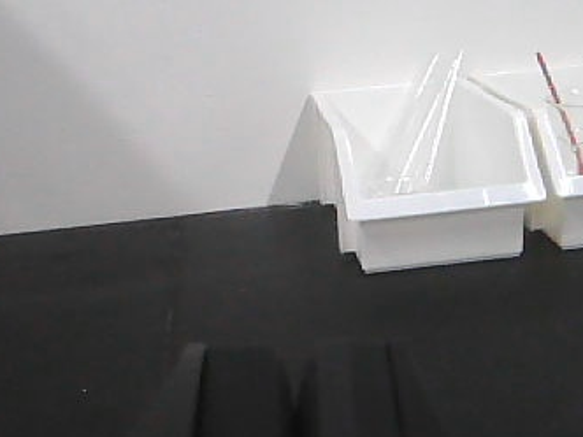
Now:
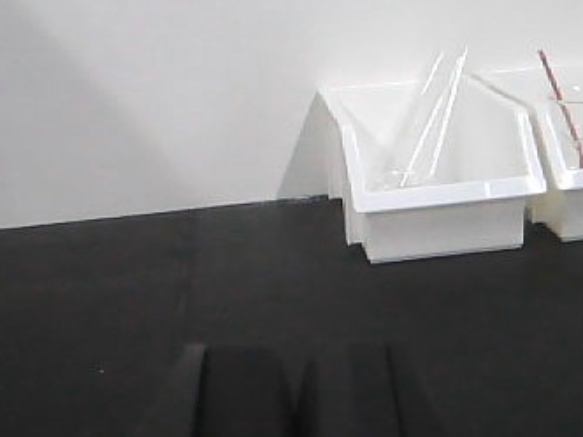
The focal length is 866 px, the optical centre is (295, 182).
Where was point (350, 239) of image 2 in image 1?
[343, 248]
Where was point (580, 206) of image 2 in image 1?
[580, 213]
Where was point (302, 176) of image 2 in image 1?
[294, 182]
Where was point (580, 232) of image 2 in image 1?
[580, 240]
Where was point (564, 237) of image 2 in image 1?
[564, 246]
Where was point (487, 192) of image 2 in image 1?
[485, 199]
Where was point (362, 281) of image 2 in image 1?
[356, 292]
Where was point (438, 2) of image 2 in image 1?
[432, 3]
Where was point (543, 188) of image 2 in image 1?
[542, 195]
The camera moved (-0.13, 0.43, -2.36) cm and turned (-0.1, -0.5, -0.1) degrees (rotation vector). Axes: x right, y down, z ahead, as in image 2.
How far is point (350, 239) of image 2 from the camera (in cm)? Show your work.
Match in image 1: (343, 248)
Lens distortion: small
Without the rotation = (343, 248) rotated by (0.1, 0.5, 0.1) degrees = (350, 247)
Parallax in y = 247 - 239 = 8 px, too small to triangulate
Depth by eye ≈ 75.9 cm
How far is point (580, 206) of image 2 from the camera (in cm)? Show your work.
Match in image 1: (580, 213)
Lens distortion: small
Without the rotation = (580, 213) rotated by (0.1, 0.5, 0.1) degrees = (588, 212)
Parallax in x = 588 - 580 = 8 px, too small to triangulate
Depth by eye ≈ 70.9 cm
